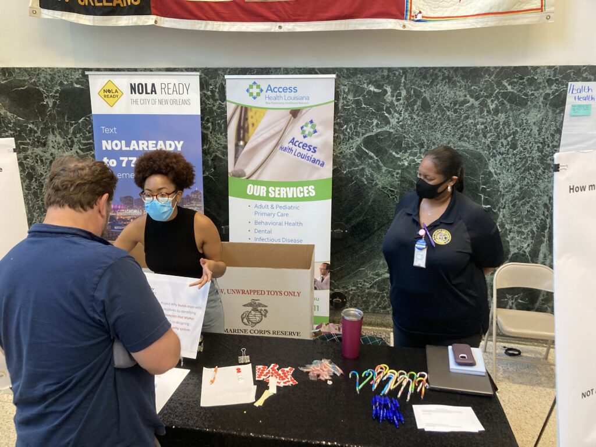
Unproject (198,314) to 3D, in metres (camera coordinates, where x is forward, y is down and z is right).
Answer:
(1.62, 0.35, -0.39)

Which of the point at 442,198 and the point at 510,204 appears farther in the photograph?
the point at 510,204

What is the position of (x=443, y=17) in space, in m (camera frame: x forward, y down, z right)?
(2.86, -1.41, 1.00)

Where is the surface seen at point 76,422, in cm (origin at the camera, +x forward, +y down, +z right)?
(104, 50, -55)

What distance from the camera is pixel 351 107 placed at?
127 inches

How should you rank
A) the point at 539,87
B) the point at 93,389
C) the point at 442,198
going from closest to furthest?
the point at 93,389 < the point at 442,198 < the point at 539,87

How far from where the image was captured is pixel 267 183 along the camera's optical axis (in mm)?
3275

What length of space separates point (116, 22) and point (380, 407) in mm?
3264

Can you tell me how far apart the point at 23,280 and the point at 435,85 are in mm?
2938

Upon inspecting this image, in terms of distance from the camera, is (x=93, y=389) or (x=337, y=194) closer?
(x=93, y=389)

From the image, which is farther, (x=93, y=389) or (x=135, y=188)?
(x=135, y=188)

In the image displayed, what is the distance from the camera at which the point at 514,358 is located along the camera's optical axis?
3.12 meters

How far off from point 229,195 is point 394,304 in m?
1.81

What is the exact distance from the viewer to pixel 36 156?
364 centimetres

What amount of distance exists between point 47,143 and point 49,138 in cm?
5

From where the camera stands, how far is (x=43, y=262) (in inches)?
39.2

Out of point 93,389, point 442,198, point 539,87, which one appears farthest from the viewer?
point 539,87

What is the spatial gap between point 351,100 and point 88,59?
7.34ft

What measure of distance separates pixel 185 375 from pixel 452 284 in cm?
120

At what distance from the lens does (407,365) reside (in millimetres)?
1597

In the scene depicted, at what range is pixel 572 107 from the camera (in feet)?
9.80

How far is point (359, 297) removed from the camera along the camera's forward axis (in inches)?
139

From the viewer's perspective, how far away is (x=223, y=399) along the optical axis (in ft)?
4.62
